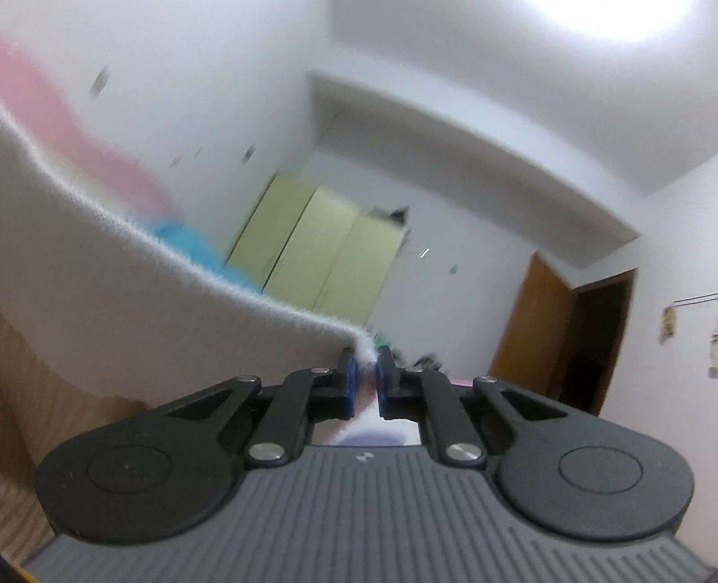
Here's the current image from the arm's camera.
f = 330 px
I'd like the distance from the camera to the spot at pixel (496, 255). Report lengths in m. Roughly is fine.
About 2.8 m.
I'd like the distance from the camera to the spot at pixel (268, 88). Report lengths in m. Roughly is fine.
About 1.7 m.
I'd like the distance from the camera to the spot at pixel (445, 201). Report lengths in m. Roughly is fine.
About 2.8 m.
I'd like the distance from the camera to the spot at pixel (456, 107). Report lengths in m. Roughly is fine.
About 2.1 m.
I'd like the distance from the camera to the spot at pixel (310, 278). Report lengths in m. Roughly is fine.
About 2.2 m.
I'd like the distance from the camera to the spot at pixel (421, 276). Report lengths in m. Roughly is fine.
About 2.7 m.
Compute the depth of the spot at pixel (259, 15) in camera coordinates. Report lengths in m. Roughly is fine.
About 1.2 m.
